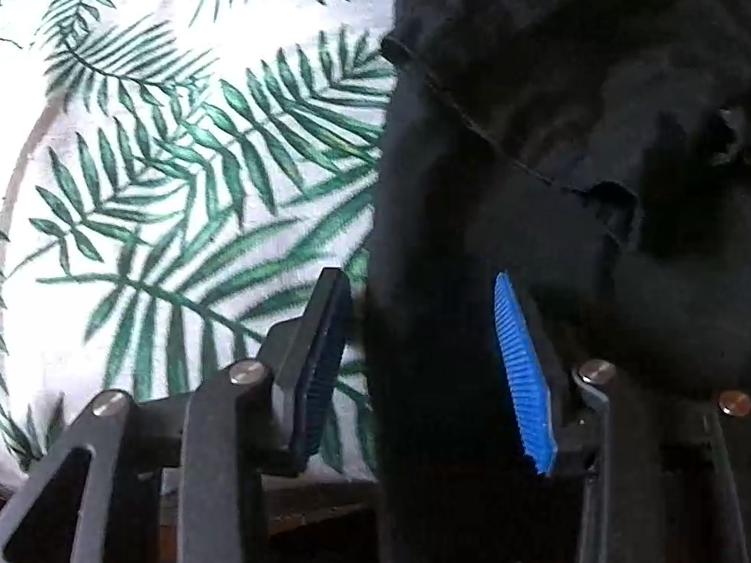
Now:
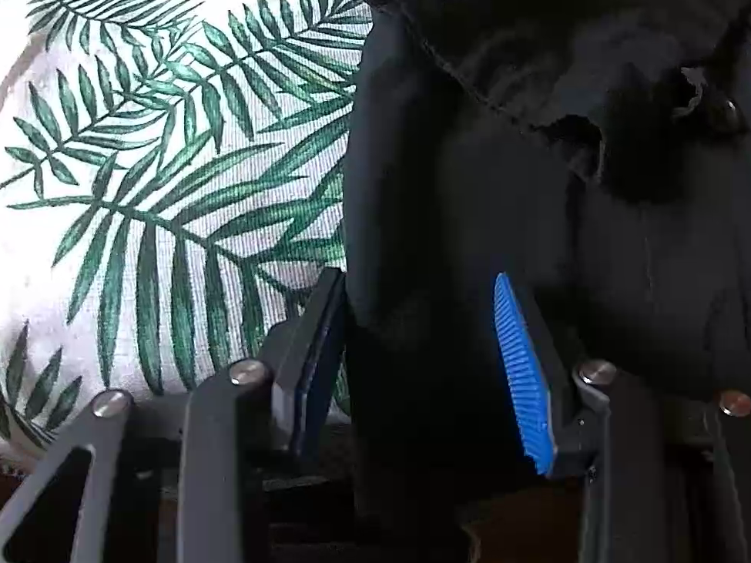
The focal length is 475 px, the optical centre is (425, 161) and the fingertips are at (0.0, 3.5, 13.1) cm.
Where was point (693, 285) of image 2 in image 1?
[730, 341]
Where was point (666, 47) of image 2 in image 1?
[703, 87]
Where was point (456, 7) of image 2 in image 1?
[482, 58]
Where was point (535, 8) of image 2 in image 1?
[564, 52]
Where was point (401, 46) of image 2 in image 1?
[426, 107]
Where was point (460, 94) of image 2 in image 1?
[490, 153]
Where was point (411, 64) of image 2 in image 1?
[437, 127]
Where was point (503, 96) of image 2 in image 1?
[534, 156]
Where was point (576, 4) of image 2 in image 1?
[606, 42]
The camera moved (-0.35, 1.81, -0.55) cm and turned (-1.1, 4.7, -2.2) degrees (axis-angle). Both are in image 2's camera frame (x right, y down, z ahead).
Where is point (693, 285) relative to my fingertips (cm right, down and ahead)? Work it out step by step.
In image 1: (730, 341)
Lens distortion: too large to triangulate
Estimated depth ≈ 13.8 cm
Right of the camera ≈ 9.1 cm
Down from the camera ≈ 4.2 cm
Offset = (right, down, depth) - fingertips = (9.1, 4.2, 13.8) - (0.0, 3.5, 13.1) = (9.1, 0.7, 0.7) cm
Is that point where the fingertips would close? no
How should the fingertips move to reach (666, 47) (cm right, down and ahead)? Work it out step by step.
In image 1: (703, 87)
Lens distortion: too large to triangulate
Estimated depth ≈ 16.9 cm
Right of the camera ≈ 9.7 cm
Down from the camera ≈ -4.6 cm
Offset = (right, down, depth) - fingertips = (9.7, -4.6, 16.9) - (0.0, 3.5, 13.1) = (9.7, -8.1, 3.8) cm
Is that point where the fingertips would close? no
